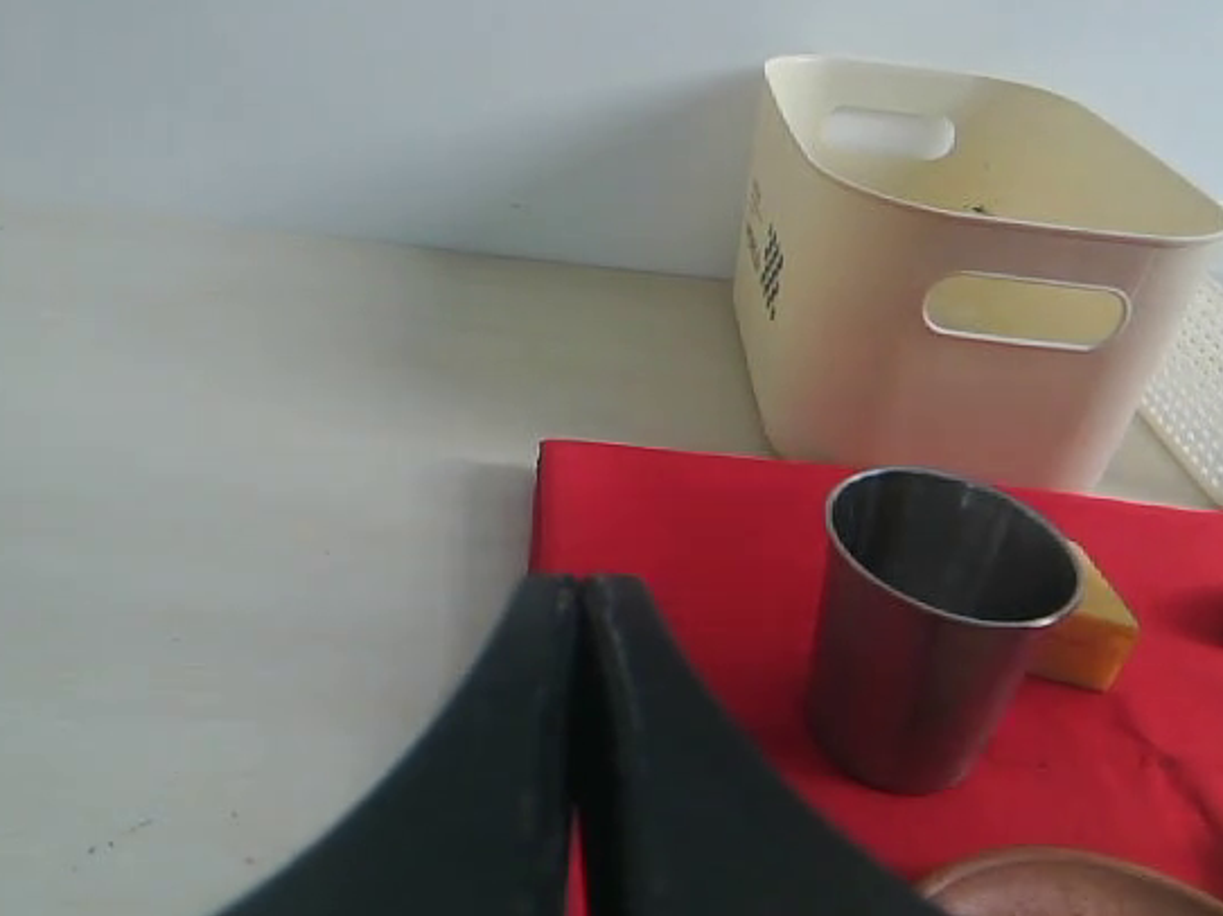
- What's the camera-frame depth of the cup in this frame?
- Estimated at 31.1 centimeters.
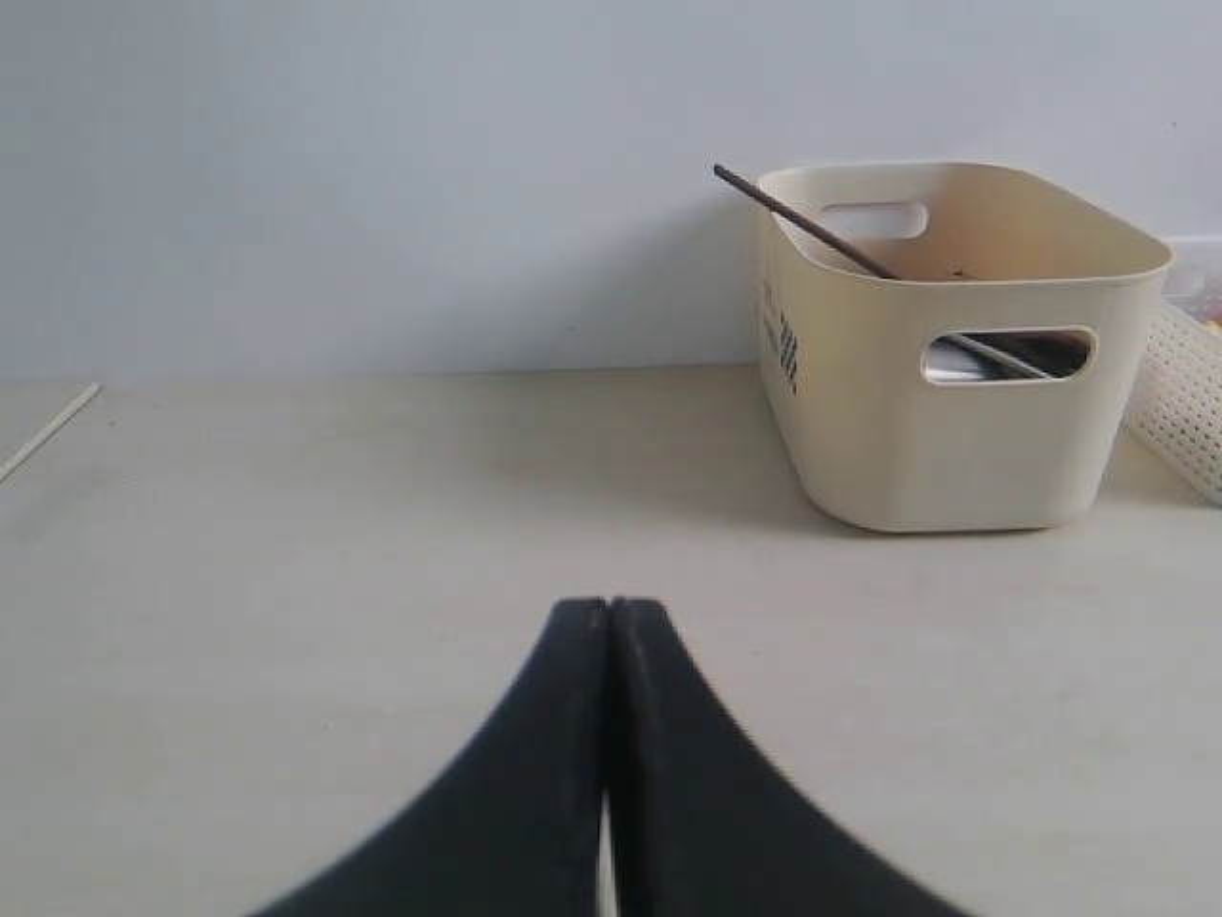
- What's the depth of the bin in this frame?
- Estimated at 46.0 centimeters.
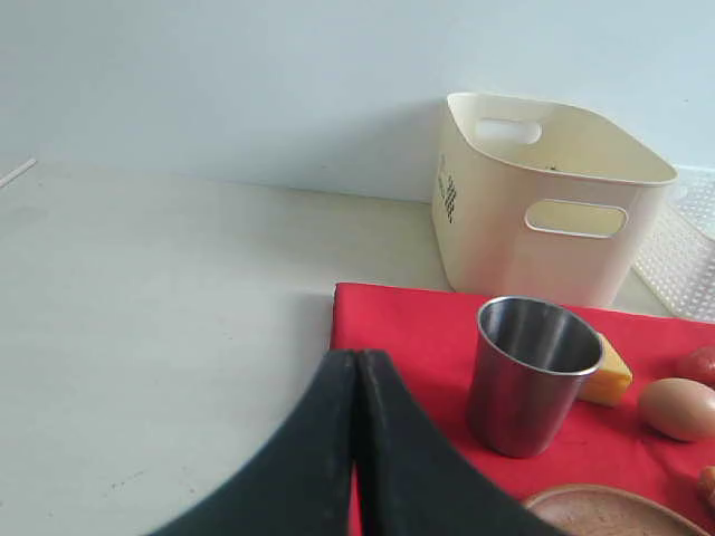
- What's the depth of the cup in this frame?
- Estimated at 31.2 centimeters.
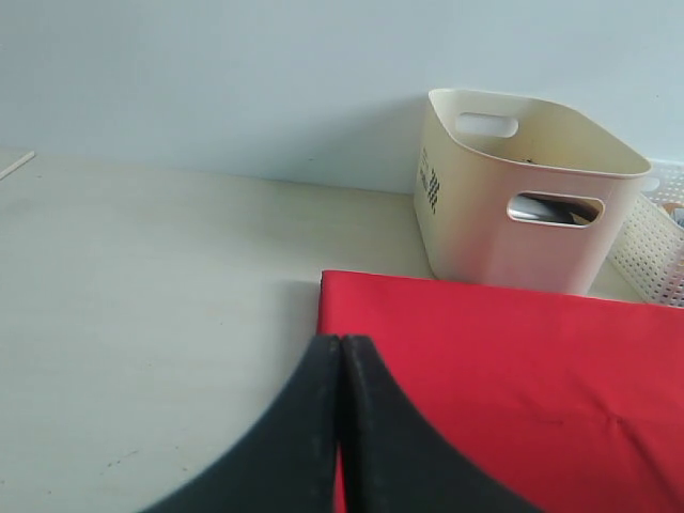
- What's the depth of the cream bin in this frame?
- Estimated at 46.2 centimeters.
